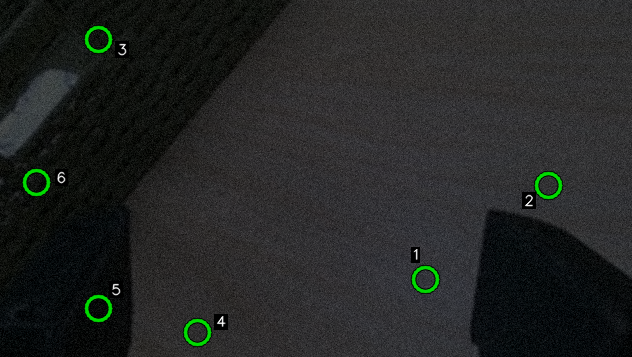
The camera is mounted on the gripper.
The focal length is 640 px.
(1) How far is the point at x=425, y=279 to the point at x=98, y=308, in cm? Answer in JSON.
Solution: {"answer_cm": 20.1}
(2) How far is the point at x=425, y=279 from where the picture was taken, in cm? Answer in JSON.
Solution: {"answer_cm": 26.5}
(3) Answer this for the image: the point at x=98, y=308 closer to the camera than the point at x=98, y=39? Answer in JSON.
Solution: {"answer": true}
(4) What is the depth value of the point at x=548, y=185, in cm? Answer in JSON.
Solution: {"answer_cm": 26.7}
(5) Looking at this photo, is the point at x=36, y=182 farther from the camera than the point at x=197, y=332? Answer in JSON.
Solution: {"answer": true}
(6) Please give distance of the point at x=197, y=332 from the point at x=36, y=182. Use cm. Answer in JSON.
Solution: {"answer_cm": 13.4}
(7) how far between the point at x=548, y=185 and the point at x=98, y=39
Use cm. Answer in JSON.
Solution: {"answer_cm": 25.0}
